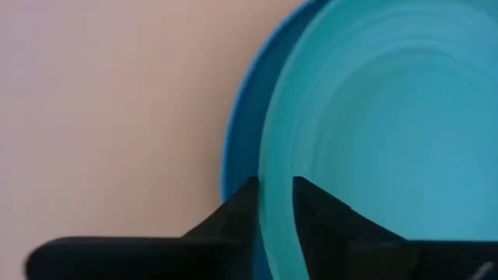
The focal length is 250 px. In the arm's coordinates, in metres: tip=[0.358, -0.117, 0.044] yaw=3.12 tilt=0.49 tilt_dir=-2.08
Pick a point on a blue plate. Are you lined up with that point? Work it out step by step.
Blue plate: pixel (242, 133)
Spot straight below the gripper: (267, 184)
Offset right in the image ≈ -0.012 m
Offset up in the image ≈ 0.025 m
Image right, in the arm's axes = (cos(yaw), sin(yaw)) = (cos(3.12), sin(3.12)) = (-1.000, 0.022)
Image up, in the arm's axes = (-sin(yaw), cos(yaw)) = (-0.022, -1.000)
Move = offset right · image right + offset up · image up = -0.012 · (-1.000, 0.022) + 0.025 · (-0.022, -1.000) = (0.011, -0.025) m
New position = tip + move = (0.358, -0.117) + (0.011, -0.025) = (0.369, -0.142) m
Distance to move = √(0.011² + (-0.025)²) = 0.027 m
Lined up (within 0.02 m)? 0.027 ≥ 0.02, so no
